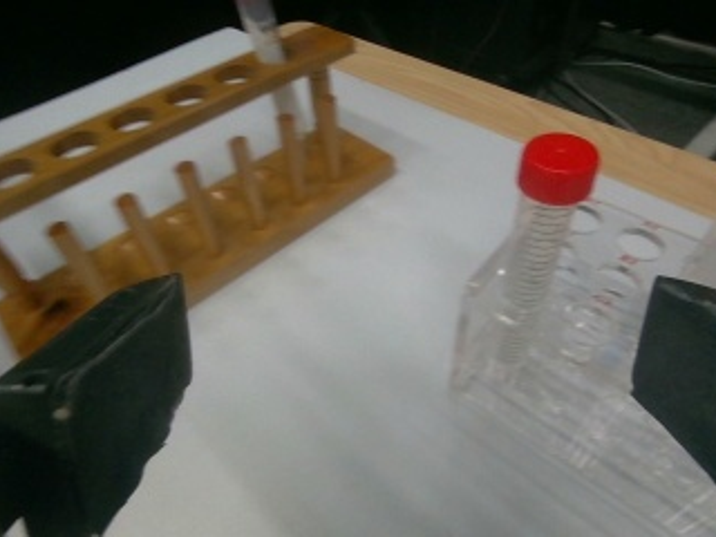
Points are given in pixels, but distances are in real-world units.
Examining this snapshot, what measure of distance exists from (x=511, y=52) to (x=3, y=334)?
5.022 ft

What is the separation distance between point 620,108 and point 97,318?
1764 mm

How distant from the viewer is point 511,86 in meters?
1.58

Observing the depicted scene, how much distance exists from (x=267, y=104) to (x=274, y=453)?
30.6 centimetres

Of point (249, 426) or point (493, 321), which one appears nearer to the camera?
point (493, 321)

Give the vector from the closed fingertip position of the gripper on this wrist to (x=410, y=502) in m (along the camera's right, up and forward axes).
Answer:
(0.011, -0.087, 0.081)

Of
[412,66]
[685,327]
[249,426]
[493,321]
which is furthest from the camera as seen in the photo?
[412,66]

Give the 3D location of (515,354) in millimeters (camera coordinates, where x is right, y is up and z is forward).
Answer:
(60, -33, 184)

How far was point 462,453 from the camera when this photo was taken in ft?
0.67

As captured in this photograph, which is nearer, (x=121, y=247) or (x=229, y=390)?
(x=229, y=390)

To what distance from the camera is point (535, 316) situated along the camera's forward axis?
0.17m

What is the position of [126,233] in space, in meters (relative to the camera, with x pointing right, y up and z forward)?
(-0.136, 0.020, 0.286)

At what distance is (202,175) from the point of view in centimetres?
35.4

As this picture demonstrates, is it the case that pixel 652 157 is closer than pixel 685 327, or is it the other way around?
pixel 685 327

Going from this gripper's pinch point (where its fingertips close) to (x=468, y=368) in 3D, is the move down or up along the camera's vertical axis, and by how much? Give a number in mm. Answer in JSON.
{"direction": "down", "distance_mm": 36}

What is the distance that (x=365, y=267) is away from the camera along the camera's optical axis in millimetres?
281

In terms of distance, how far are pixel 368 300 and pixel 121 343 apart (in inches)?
7.93

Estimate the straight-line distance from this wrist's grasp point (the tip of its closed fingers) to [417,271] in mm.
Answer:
166

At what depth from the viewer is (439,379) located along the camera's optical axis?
230 mm

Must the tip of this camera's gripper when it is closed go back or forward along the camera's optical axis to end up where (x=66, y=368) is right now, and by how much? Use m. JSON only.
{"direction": "back", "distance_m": 0.053}

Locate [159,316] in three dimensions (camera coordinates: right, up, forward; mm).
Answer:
(-31, -8, 76)

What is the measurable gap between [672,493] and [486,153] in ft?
0.78

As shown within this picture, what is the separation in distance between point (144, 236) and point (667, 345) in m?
0.22

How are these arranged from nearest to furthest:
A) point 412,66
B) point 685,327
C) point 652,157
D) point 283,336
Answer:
1. point 685,327
2. point 283,336
3. point 652,157
4. point 412,66

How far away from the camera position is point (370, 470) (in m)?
0.20

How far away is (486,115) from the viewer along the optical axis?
1.379 ft

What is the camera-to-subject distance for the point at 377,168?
31.9cm
